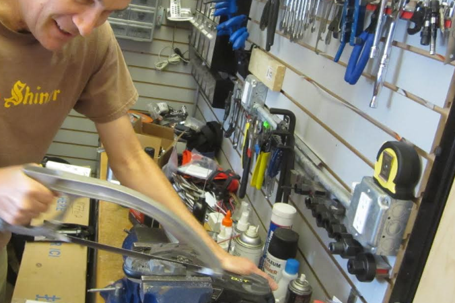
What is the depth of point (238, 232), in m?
1.665
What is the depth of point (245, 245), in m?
1.587
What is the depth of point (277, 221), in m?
1.506
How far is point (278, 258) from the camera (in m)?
1.449
